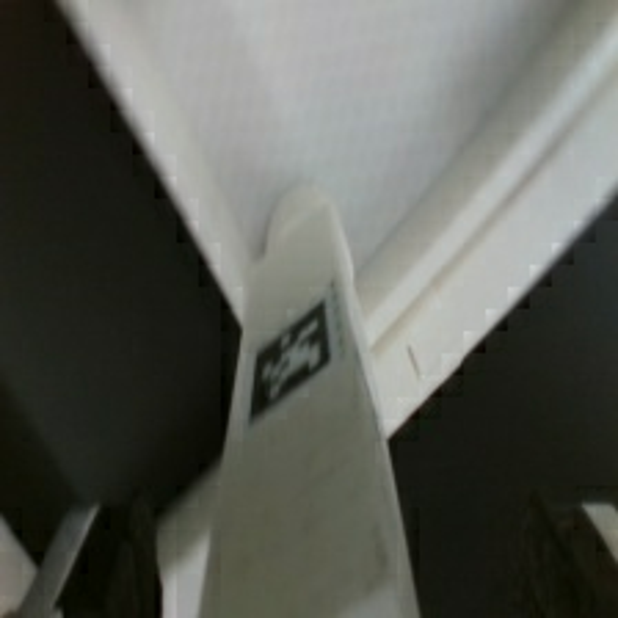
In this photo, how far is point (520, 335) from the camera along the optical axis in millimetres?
206

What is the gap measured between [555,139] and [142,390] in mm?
179

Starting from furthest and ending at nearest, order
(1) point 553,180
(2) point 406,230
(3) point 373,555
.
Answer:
(2) point 406,230, (1) point 553,180, (3) point 373,555

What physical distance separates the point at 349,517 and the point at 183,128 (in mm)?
131

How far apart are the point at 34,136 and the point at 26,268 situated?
3.3 cm

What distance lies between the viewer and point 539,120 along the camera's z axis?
155 mm

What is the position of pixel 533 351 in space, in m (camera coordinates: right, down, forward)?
(0.105, 0.013, 0.209)

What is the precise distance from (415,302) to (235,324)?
0.079 meters

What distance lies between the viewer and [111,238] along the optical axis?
0.182 metres

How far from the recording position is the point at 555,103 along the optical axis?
15.4 cm

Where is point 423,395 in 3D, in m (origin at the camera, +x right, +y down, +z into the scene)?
(0.044, 0.021, 0.175)

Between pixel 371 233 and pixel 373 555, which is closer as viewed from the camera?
pixel 373 555

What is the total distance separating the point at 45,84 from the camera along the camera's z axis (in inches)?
6.52

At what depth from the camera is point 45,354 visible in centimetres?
19.1

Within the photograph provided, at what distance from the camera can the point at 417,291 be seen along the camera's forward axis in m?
0.168

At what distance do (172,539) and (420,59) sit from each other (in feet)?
0.519

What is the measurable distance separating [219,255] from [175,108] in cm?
3.9

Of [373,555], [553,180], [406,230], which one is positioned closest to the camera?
[373,555]

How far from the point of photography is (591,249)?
0.652 ft

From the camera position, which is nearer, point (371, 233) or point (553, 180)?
point (553, 180)

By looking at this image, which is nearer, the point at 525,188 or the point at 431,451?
the point at 525,188

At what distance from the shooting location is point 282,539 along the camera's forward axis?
71 mm

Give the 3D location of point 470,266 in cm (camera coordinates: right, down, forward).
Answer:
(5.9, -0.8, 16.4)
